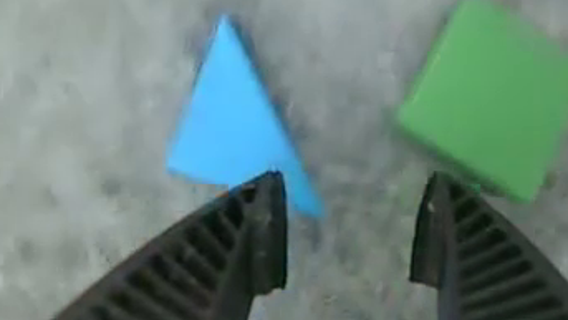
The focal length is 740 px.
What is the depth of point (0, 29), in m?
0.156
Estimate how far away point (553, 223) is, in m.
0.177
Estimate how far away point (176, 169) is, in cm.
15.4
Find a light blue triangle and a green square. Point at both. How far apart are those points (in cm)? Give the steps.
Light blue triangle: pixel (226, 128), depth ≈ 15.6 cm
Green square: pixel (494, 98), depth ≈ 16.7 cm
Offset across the image ≈ 5.9 cm
Depth offset = 16.7 - 15.6 = 1.1 cm
Total distance = √(offset across the image² + depth offset²) = √(5.9² + 1.1²) = 6.0 cm
